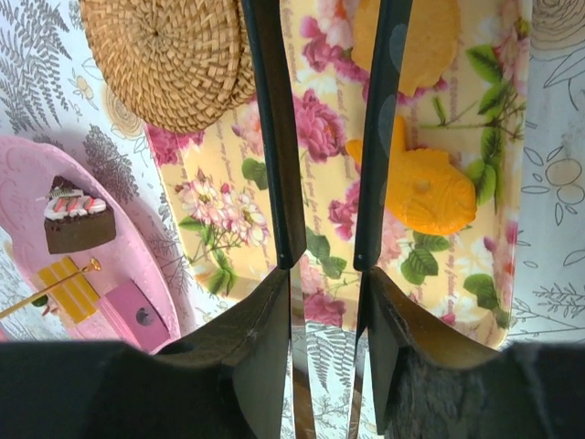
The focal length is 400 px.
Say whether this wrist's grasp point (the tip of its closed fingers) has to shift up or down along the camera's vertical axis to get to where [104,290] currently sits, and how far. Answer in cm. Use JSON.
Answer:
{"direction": "down", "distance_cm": 5.2}

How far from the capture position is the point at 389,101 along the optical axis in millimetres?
113

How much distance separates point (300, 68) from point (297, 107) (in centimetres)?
1.9

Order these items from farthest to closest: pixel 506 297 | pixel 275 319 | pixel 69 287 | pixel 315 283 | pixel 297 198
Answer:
pixel 69 287 > pixel 315 283 > pixel 506 297 > pixel 297 198 > pixel 275 319

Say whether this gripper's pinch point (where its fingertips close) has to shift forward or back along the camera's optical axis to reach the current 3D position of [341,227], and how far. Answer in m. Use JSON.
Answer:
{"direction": "forward", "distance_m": 0.067}

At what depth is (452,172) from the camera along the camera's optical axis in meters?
0.159

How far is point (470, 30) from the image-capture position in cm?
14.3

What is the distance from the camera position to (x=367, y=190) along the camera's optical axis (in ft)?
0.397

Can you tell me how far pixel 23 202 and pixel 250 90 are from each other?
333 mm

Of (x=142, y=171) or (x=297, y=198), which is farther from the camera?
(x=142, y=171)

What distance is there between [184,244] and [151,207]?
2.11 inches

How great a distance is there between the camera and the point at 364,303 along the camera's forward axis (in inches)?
4.98

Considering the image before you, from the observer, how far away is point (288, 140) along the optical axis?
0.397 feet

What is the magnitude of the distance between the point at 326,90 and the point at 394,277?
0.103m

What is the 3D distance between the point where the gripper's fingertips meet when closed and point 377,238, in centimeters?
2.9

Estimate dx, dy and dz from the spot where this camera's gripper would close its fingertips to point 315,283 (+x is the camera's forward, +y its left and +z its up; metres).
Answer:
(0.099, -0.001, -0.020)

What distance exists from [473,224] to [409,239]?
0.107 feet

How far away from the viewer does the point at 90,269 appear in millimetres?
401

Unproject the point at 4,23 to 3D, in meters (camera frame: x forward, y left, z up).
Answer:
(0.322, 0.217, 0.149)

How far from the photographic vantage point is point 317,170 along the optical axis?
20.8cm

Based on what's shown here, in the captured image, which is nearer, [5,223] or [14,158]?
[14,158]

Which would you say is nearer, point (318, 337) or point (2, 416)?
point (2, 416)

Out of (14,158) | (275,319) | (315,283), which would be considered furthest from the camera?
(14,158)

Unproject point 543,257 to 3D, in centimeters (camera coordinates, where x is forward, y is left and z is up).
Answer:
(16.5, -11.2, -1.7)

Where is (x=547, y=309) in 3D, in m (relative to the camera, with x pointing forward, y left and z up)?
(0.173, -0.120, -0.042)

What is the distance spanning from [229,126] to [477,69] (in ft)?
0.443

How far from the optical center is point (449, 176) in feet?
0.519
